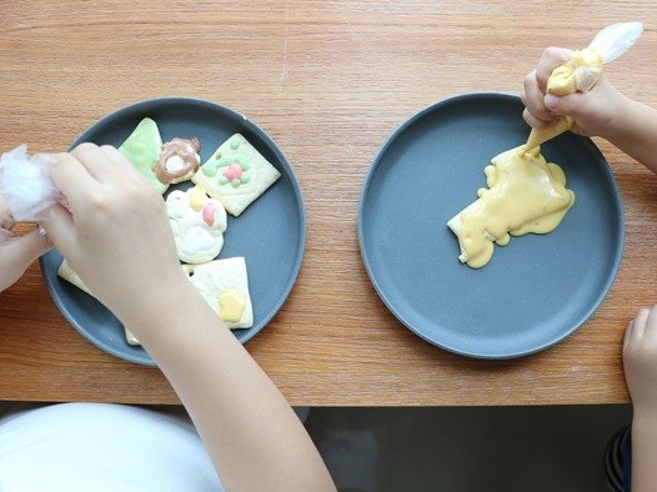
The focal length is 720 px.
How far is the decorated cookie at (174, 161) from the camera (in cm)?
80.0
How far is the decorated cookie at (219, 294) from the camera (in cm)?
77.6
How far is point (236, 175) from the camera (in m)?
0.806
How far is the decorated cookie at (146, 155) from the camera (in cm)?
80.6
